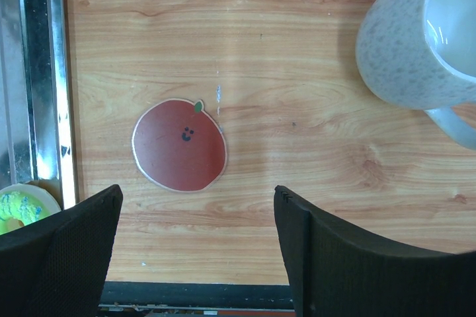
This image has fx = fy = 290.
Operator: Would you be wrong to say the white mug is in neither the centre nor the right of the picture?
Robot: yes
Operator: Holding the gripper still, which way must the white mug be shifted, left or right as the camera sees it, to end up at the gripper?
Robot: left
